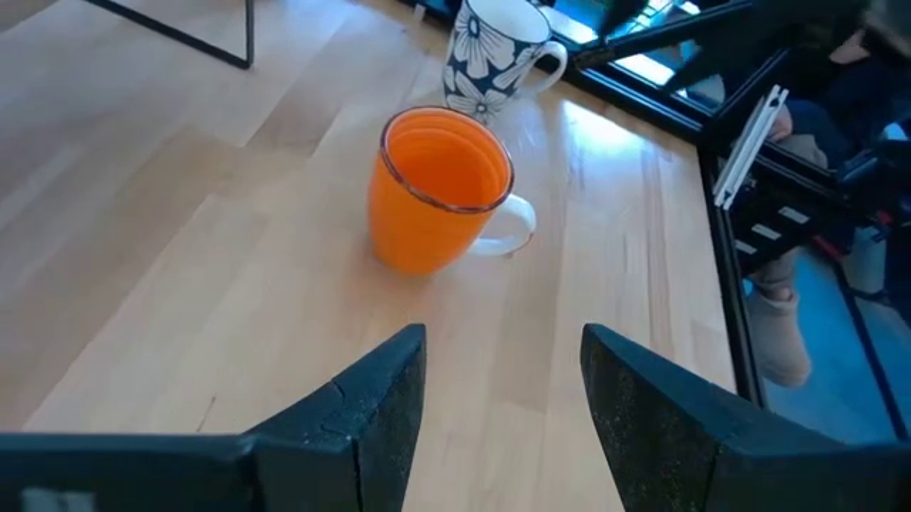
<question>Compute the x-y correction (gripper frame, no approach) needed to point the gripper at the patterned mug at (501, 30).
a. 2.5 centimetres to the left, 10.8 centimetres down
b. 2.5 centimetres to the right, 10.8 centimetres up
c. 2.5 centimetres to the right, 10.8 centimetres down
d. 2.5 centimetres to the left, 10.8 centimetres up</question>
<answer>b</answer>
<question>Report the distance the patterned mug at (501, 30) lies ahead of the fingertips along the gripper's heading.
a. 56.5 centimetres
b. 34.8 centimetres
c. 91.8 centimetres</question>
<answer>b</answer>
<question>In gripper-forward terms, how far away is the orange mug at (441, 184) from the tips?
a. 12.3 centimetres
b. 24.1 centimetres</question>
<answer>b</answer>
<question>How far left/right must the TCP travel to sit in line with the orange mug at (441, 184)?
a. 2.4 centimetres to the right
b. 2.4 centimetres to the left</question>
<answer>b</answer>
